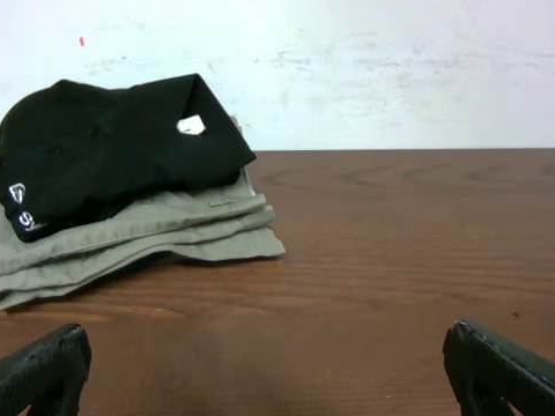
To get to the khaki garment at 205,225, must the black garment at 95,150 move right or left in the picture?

Right.

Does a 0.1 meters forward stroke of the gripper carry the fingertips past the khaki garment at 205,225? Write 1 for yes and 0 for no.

0

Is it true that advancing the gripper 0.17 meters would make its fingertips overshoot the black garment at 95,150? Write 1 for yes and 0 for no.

0

